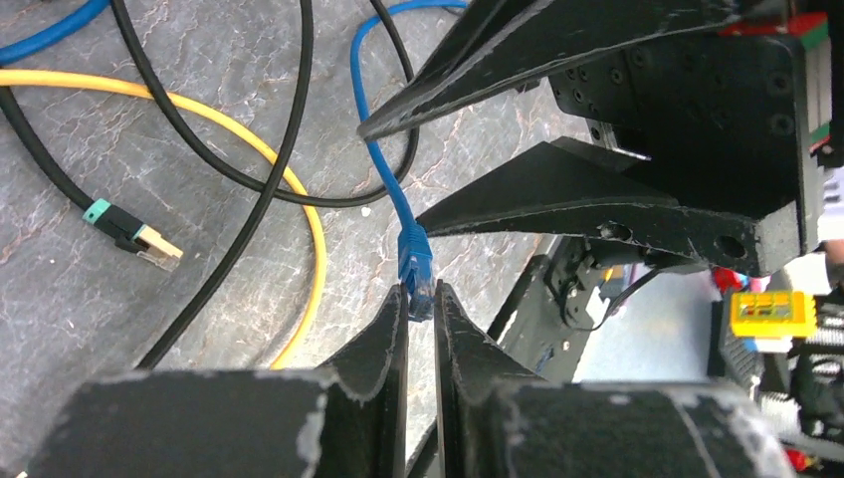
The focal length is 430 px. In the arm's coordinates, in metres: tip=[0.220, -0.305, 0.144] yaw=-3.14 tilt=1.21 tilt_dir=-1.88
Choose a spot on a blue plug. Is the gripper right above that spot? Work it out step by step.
Blue plug: pixel (415, 267)
Where the gripper would land: (276, 311)
Offset right in the image ≈ -0.002 m
Offset up in the image ≈ 0.009 m
Image right, in the arm's axes = (cos(yaw), sin(yaw)) = (cos(-3.14), sin(-3.14)) = (-1.000, -0.002)
Image up, in the arm's axes = (-sin(yaw), cos(yaw)) = (0.002, -1.000)
Move = offset right · image right + offset up · image up = -0.002 · (-1.000, -0.002) + 0.009 · (0.002, -1.000) = (0.002, -0.009) m
New position = tip + move = (0.220, -0.305) + (0.002, -0.009) = (0.222, -0.314) m
Length of the move = √(0.002² + (-0.009)²) = 0.009 m
Lined up (within 0.02 m)? 0.009 < 0.02, so yes
